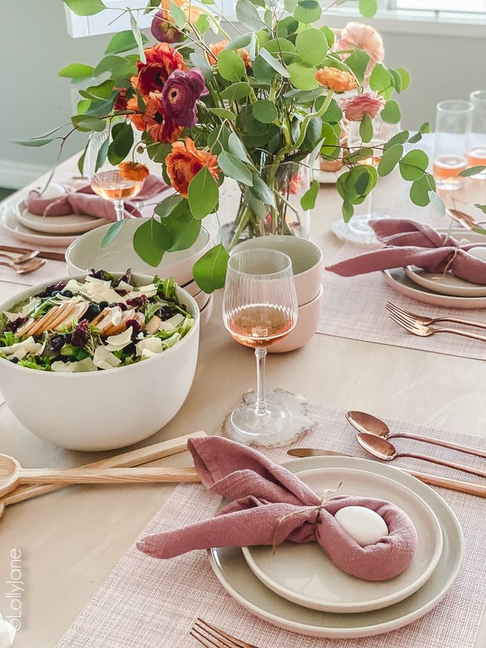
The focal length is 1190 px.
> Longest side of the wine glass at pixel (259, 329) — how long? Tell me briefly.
0.23 meters end to end.
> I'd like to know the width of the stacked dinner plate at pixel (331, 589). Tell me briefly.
0.24 meters or so.
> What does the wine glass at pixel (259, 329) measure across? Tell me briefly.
About 0.07 meters, judging by the image.
